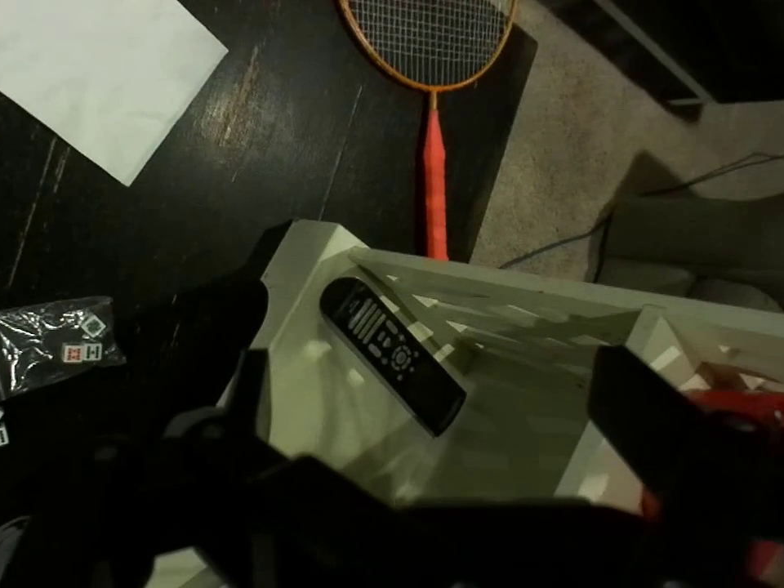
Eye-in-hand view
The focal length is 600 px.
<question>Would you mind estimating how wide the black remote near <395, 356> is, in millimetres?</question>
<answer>About 57 mm</answer>
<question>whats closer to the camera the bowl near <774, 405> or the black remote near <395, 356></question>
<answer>The bowl</answer>
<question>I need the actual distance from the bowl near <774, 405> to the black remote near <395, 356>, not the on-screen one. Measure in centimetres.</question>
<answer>About 32.8 cm</answer>
